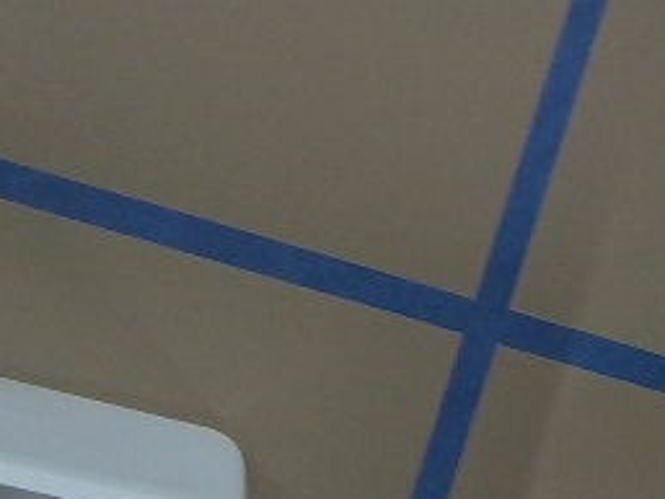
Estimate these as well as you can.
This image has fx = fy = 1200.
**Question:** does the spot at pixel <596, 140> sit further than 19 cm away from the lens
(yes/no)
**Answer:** yes

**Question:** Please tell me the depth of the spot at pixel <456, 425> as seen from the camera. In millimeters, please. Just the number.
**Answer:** 318

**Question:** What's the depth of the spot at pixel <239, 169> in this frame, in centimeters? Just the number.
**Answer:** 31.4

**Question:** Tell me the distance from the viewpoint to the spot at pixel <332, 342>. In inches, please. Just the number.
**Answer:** 12.5

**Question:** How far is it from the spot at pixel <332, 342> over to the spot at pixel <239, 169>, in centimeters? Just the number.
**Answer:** 5.1

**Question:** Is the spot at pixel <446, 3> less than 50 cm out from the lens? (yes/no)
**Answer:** yes

